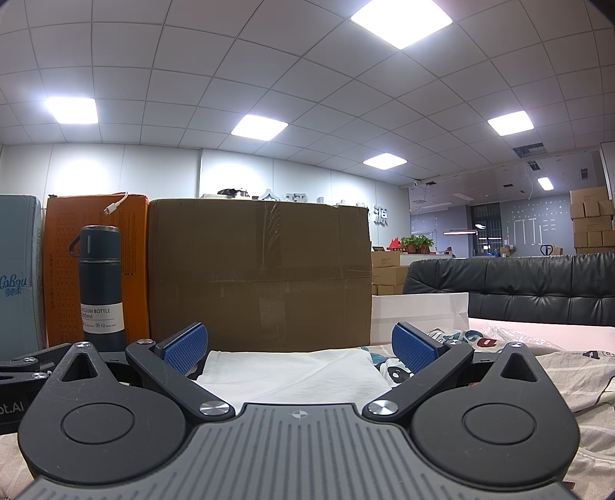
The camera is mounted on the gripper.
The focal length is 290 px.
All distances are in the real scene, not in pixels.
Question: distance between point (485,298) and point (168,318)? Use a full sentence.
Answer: The distance of point (485,298) from point (168,318) is about 1.592 m.

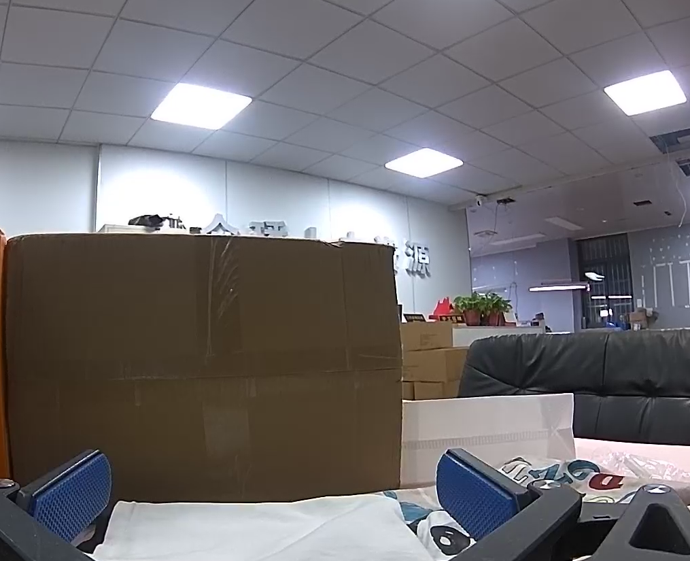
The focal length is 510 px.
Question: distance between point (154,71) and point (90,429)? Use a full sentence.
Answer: The distance of point (154,71) from point (90,429) is about 3.031 m.

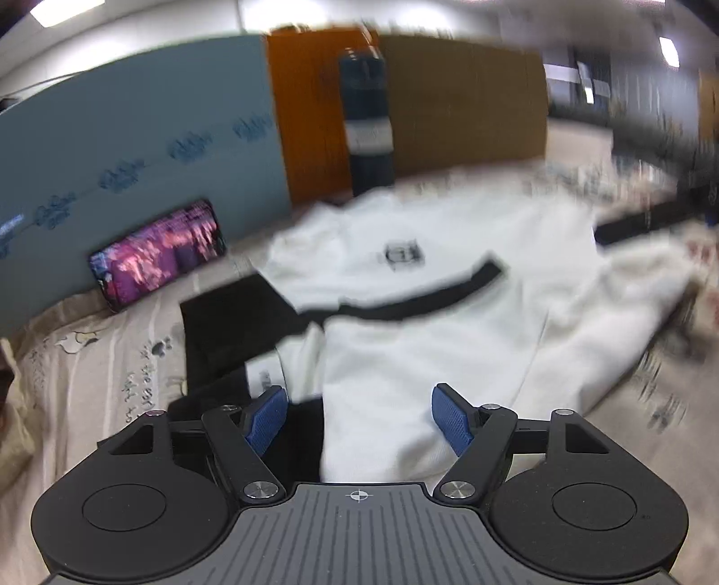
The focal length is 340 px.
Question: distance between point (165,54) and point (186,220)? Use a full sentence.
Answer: The distance of point (165,54) from point (186,220) is about 0.197 m.

